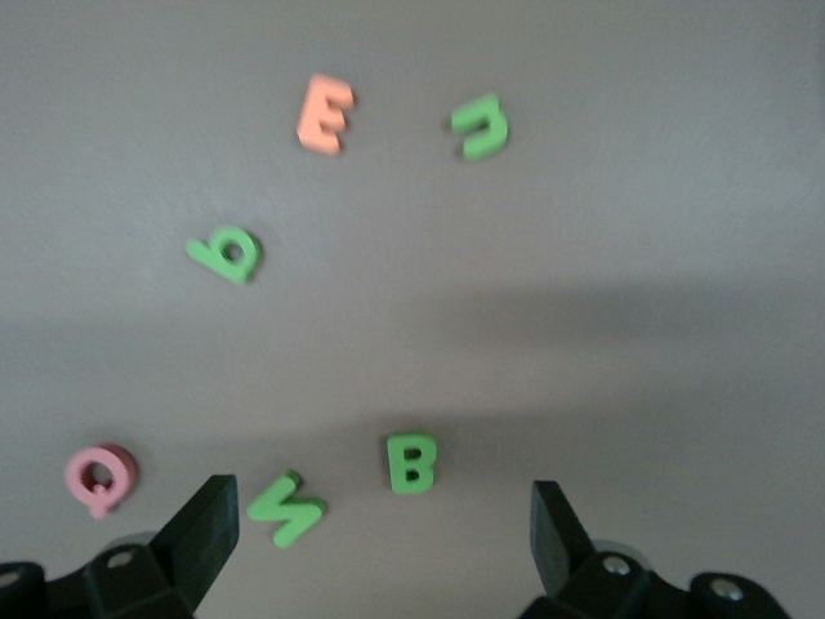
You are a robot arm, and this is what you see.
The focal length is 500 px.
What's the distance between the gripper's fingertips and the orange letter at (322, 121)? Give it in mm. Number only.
177
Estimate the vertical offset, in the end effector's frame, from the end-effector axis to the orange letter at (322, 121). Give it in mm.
up 148
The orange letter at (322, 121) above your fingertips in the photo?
yes
